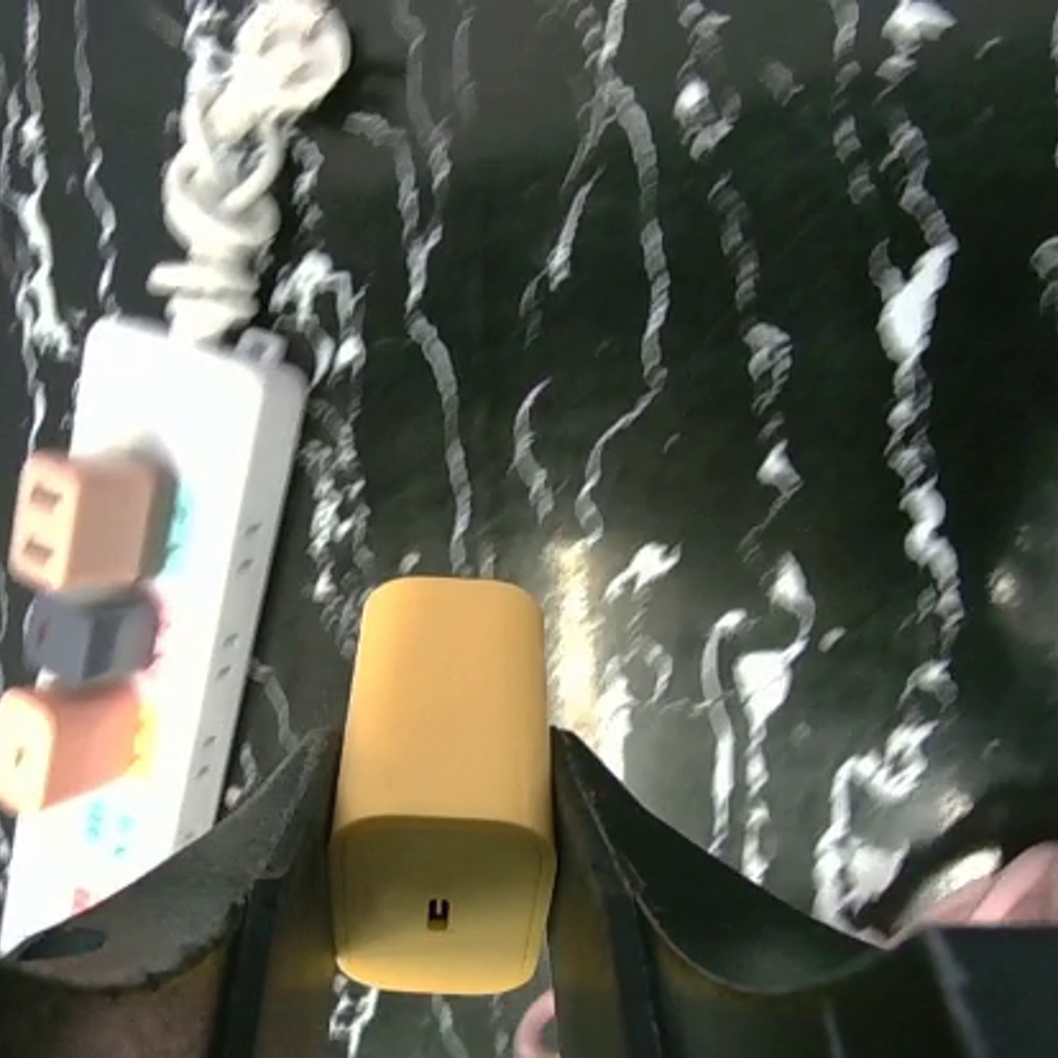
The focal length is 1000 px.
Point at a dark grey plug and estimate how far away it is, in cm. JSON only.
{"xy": [88, 640], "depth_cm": 33.0}
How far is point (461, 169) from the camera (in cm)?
31.1
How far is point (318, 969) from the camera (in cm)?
11.9
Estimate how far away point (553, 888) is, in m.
0.13
